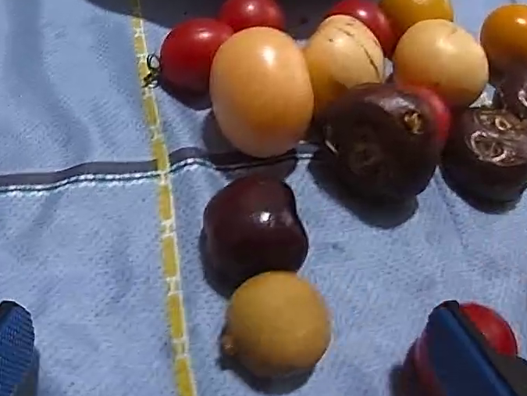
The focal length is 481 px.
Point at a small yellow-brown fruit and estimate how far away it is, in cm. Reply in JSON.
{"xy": [274, 323], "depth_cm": 11.6}
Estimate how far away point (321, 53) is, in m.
0.163
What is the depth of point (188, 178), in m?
0.168
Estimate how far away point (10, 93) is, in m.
0.192
